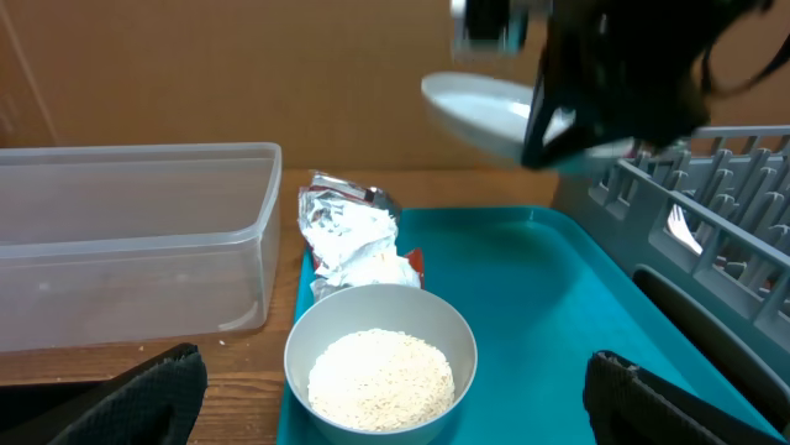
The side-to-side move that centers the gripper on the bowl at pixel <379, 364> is 12 millimetres left.
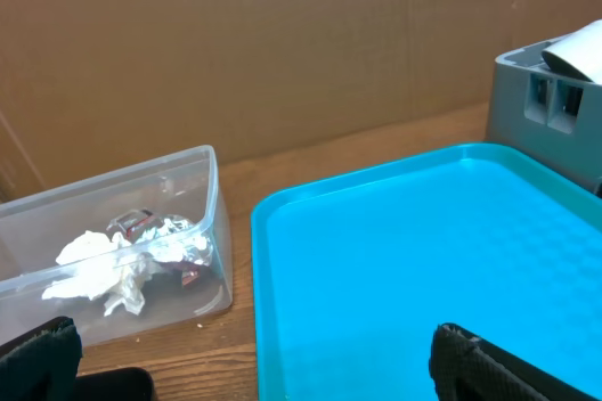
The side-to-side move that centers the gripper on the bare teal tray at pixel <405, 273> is 127 millimetres right.
